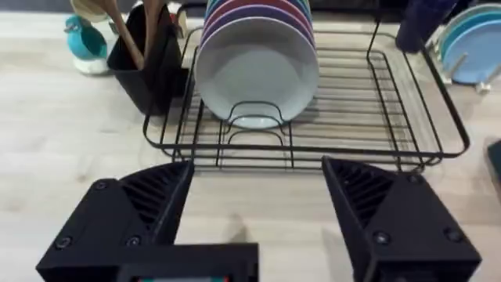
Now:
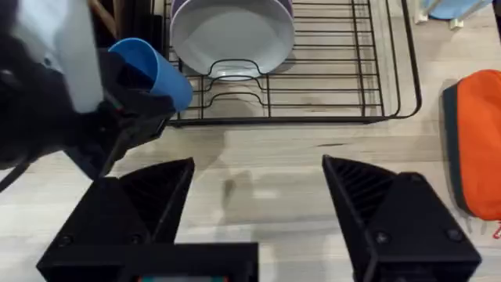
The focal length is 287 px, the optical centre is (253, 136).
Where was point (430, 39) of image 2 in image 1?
[459, 101]
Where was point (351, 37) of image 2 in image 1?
[375, 94]
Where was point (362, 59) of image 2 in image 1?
[389, 112]
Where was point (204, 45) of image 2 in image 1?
[227, 87]
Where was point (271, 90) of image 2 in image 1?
[293, 135]
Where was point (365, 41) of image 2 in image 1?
[391, 98]
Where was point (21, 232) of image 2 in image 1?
out of view
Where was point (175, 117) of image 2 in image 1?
[189, 160]
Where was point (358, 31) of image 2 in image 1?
[382, 90]
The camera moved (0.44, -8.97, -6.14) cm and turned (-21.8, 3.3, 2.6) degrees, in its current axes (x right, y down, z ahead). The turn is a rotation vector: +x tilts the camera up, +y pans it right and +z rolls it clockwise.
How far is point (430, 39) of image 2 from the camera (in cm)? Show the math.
Match in image 1: (459, 101)
Lens distortion: small
With the camera's turn undone = (459, 101) rotated by (21.8, -3.3, -2.6) degrees = (456, -28)
Parallax in y = -28 - 39 = -67 px
Pixels from centre = -28 - 136 = -164 px
Depth = (focal length * move down - pixels from centre * move ahead) / parallax = (287 * (-8.97) - (-164) * (-6.14)) / (-67) = (-2574.39 - 1006.96) / (-67) = -3581.35 / (-67) = 53.5 cm
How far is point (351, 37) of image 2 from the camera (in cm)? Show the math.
Match in image 1: (375, 94)
Lens distortion: small
With the camera's turn undone = (375, 94) rotated by (21.8, -3.3, -2.6) degrees = (367, -34)
Parallax in y = -34 - 37 = -71 px
Pixels from centre = -34 - 136 = -170 px
Depth = (focal length * move down - pixels from centre * move ahead) / parallax = (287 * (-8.97) - (-170) * (-6.14)) / (-71) = (-2574.39 - 1043.8) / (-71) = -3618.19 / (-71) = 51.0 cm
